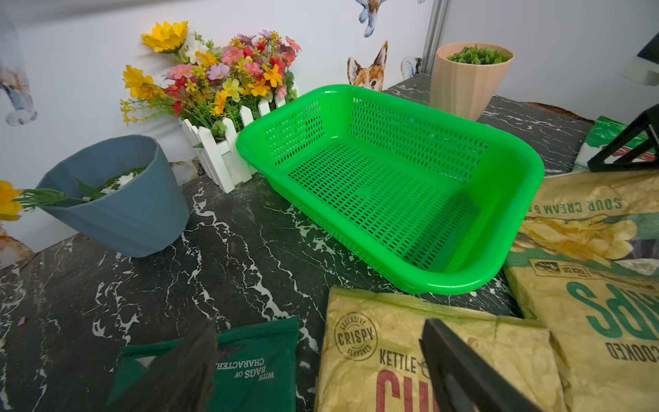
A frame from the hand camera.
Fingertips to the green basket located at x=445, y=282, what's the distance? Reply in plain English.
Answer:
Roughly 14.2 centimetres.
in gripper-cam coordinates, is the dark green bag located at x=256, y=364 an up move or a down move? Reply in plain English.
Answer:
Down, in the camera frame.
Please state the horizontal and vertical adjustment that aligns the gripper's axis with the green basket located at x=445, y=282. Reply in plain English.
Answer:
Go 10.3 centimetres right and 5.6 centimetres down.
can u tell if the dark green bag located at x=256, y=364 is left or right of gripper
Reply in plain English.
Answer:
Left, as far as I can tell.
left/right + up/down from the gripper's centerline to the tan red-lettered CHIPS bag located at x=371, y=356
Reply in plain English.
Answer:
4.8 centimetres right and 14.5 centimetres down, roughly.
